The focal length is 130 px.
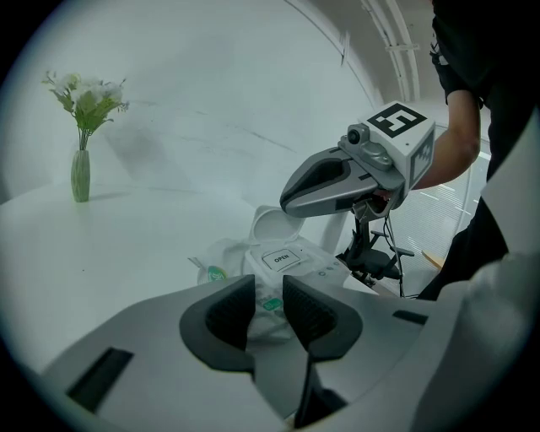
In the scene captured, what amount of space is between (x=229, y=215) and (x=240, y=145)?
1.302ft

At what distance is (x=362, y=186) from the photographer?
11.7 centimetres

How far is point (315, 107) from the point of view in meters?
0.74

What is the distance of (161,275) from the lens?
12.5 cm

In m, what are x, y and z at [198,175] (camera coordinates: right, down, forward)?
(-0.330, -0.178, 0.520)

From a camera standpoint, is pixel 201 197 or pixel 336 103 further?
pixel 336 103

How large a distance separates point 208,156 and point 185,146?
0.369 feet

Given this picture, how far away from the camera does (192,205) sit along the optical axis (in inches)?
14.87

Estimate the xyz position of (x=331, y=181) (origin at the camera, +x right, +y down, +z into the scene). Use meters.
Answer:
(0.066, -0.037, 0.132)

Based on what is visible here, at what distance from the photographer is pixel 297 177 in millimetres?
156

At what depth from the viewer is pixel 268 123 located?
614mm

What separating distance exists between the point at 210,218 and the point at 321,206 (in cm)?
29.8

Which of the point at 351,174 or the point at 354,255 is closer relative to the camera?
the point at 351,174

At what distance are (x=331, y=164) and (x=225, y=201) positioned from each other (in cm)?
47.1

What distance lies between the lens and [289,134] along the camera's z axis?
2.334 ft

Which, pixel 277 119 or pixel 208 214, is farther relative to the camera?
pixel 277 119

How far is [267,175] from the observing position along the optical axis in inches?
28.67

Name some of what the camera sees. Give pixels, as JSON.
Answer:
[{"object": "pack", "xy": [313, 270]}]
